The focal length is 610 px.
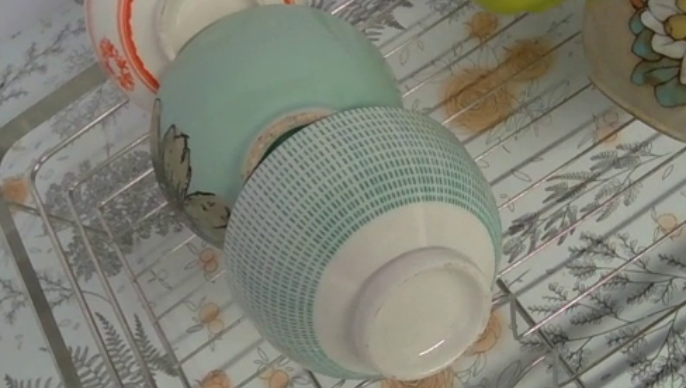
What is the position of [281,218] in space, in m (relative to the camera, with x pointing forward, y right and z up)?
(0.206, -0.021, -0.008)

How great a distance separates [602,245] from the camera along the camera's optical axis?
346 mm

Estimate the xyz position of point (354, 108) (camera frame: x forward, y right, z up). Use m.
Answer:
(0.224, 0.004, 0.031)

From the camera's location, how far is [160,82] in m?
0.28

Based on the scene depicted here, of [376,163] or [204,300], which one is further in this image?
[204,300]

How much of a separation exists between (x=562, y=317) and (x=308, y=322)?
185mm

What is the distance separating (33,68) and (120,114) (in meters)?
0.10

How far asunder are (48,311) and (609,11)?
1.184 ft

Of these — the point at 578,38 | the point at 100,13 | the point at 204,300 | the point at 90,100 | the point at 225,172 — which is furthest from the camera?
the point at 90,100

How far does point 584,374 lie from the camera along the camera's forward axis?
32.2 cm

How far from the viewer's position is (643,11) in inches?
10.00

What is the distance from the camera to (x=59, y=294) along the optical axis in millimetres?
389

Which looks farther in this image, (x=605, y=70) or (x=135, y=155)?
(x=135, y=155)

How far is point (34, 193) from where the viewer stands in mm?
414

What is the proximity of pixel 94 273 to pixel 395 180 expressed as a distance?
10.51 inches

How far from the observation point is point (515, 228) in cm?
35.8

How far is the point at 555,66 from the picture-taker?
0.39 metres

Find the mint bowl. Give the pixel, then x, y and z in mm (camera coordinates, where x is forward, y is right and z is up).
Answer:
(264, 73), at (237, -31, 47)
